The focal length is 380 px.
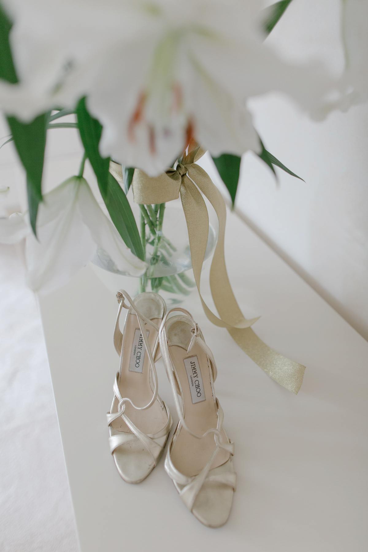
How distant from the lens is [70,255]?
358 millimetres

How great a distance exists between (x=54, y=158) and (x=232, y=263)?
3.47ft

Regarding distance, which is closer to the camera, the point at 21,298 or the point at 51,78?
the point at 51,78

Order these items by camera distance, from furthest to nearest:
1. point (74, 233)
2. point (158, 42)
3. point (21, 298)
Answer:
point (21, 298)
point (74, 233)
point (158, 42)

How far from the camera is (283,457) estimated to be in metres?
0.53

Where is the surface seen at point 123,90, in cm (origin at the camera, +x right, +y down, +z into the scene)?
(-4, -11, 23)

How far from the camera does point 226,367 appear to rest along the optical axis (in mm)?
654

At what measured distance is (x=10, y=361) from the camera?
4.16 feet

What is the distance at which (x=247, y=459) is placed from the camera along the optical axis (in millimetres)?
526

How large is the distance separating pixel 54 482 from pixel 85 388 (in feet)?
1.69

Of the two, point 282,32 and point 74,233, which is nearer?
point 74,233

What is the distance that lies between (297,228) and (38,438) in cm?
87

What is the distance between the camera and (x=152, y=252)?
602 millimetres

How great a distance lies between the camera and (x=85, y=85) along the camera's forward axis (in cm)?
22

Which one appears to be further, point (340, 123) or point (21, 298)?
point (21, 298)

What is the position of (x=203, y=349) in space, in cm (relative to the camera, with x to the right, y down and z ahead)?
(3, 12, 60)

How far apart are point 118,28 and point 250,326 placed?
55cm

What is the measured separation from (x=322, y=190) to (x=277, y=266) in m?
0.21

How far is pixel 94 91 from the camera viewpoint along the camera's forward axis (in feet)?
0.74

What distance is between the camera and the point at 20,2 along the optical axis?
0.20 metres

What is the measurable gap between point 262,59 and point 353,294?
582 millimetres

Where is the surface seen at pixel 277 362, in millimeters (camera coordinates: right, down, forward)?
(154, 143, 634)

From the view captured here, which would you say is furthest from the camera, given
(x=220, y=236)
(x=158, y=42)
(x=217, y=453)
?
(x=220, y=236)
